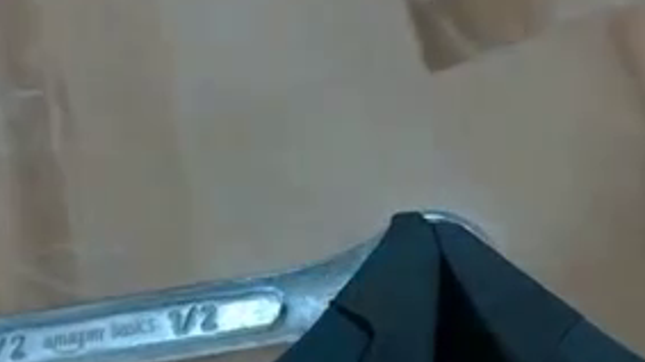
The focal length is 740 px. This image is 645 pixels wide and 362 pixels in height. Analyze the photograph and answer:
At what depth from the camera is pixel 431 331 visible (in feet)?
0.24

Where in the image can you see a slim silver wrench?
(64, 333)

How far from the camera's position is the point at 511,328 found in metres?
0.07

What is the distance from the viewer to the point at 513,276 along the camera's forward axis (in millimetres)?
85

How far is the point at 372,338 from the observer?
70 millimetres

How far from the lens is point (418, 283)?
0.273 ft
